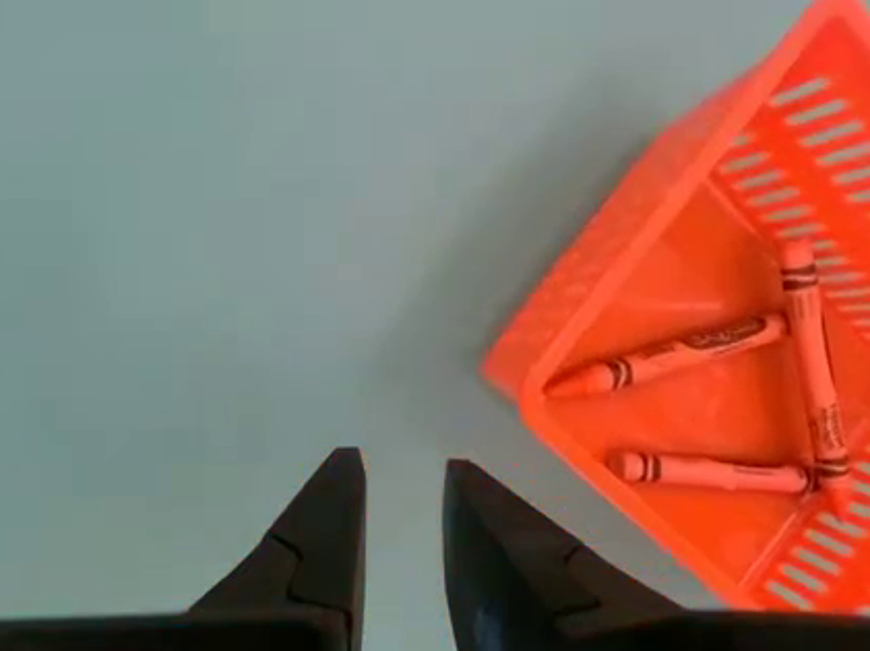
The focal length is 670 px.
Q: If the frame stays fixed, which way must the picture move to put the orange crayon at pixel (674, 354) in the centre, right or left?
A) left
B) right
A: A)
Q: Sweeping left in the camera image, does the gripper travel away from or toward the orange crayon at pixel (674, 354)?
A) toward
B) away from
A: B)
